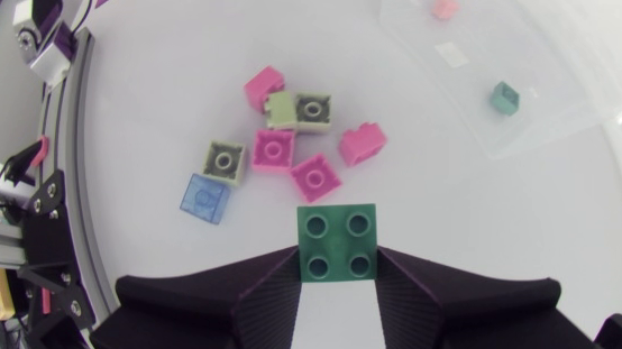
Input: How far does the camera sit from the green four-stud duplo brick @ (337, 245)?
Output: 9.4 centimeters
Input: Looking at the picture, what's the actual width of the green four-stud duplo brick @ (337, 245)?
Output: 3.0 centimeters
